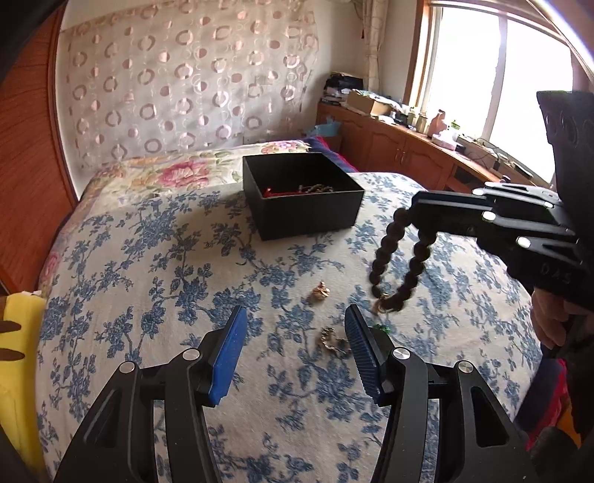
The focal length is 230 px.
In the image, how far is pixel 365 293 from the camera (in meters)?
0.221

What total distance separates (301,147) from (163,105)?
1252 mm

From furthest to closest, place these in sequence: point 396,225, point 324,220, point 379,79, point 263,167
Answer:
point 379,79 → point 263,167 → point 324,220 → point 396,225

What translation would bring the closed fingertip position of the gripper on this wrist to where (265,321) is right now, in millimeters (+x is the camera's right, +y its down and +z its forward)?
(-26, 24, 58)

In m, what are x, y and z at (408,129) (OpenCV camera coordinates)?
(0.836, -0.923, 1.378)

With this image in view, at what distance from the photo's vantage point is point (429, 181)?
1.217m

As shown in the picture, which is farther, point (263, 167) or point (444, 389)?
point (263, 167)

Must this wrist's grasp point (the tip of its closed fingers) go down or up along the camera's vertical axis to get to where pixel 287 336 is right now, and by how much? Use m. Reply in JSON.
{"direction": "down", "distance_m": 0.034}

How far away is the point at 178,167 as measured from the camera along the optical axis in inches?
40.70

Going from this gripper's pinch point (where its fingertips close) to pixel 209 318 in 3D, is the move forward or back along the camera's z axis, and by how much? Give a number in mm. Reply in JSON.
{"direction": "forward", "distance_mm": 53}

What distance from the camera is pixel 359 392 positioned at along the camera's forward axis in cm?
14.9

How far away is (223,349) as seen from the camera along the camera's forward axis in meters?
0.081

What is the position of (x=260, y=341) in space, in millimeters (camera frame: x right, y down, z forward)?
(-30, 72, 175)

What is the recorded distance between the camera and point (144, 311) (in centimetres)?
17.5

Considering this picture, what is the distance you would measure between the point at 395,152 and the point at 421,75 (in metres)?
0.913

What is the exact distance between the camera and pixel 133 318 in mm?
167

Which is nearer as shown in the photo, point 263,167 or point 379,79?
point 263,167

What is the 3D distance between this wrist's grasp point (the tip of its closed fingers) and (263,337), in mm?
64

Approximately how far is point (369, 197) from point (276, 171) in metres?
0.161

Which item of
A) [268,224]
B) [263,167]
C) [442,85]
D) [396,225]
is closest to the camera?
[396,225]

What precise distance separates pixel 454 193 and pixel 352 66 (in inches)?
99.34

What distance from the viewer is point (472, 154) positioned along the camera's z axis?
1.136 m

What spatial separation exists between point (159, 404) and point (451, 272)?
1.159 feet

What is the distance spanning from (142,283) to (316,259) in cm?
19.1

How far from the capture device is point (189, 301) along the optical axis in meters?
0.193

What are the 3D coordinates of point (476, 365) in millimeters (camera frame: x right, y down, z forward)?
(186, 116, 161)
